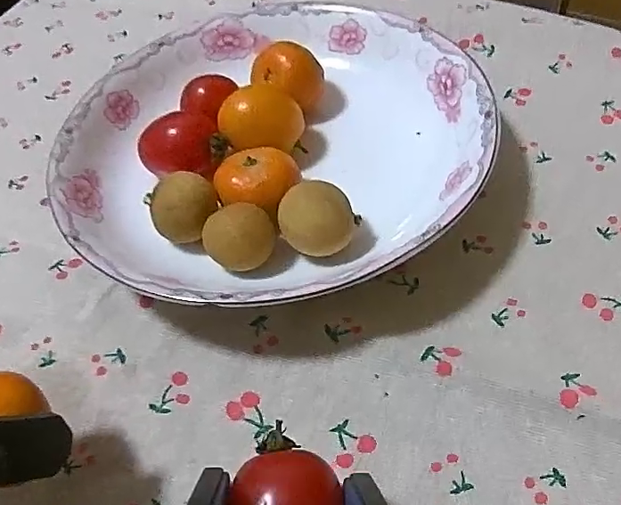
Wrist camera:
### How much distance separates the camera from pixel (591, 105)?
Approximately 11.9 inches

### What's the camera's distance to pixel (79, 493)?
Approximately 8.3 inches

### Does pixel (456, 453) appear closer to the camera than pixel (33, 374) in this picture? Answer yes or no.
Yes

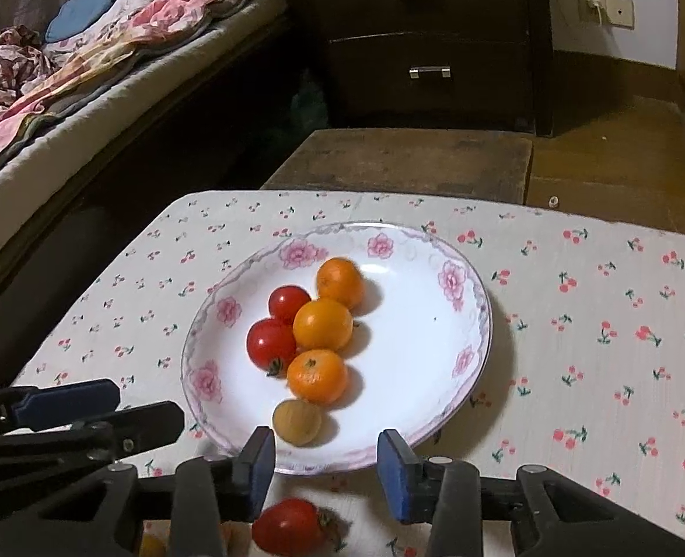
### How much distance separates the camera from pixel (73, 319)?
Approximately 14.5 inches

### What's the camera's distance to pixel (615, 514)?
Approximately 2.4 inches

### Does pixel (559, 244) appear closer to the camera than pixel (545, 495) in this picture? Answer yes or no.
No

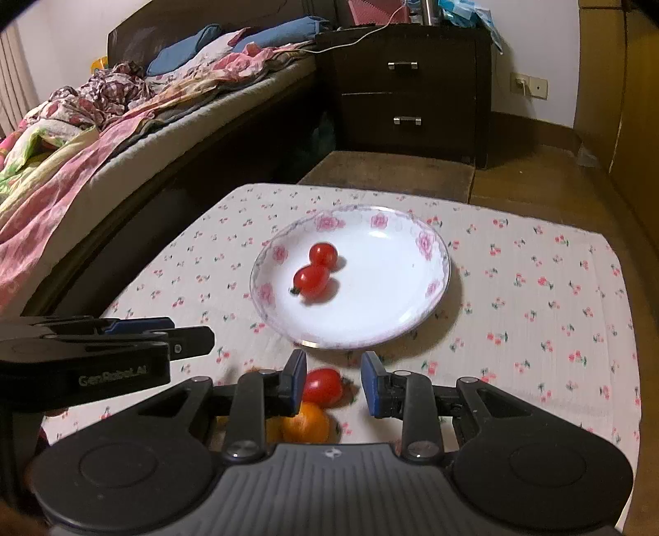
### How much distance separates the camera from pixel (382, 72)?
Approximately 31.7 inches

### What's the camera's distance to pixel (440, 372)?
Approximately 8.9 inches

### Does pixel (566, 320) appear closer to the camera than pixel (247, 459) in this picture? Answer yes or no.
No

